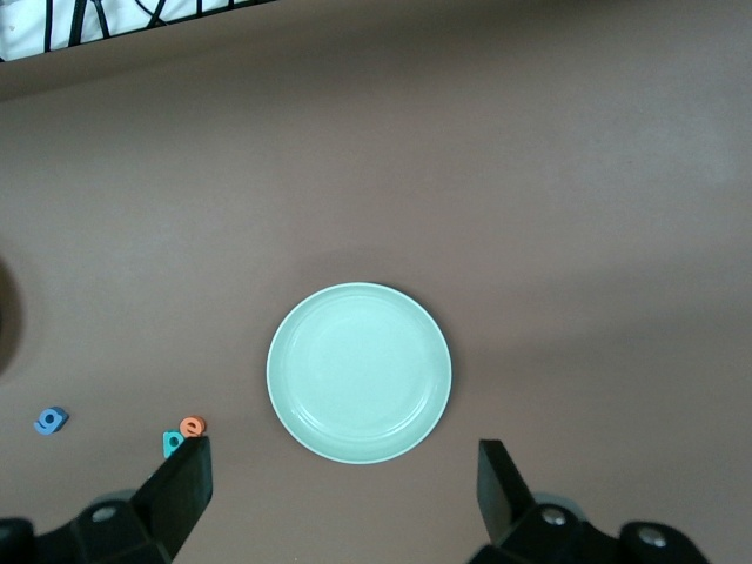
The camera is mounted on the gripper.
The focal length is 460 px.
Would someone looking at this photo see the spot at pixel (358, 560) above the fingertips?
No.
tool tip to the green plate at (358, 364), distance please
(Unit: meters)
0.345 m.
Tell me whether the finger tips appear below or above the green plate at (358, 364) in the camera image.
Below.
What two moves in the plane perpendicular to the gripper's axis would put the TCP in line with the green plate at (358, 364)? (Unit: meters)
0.008 m left; 0.070 m down.
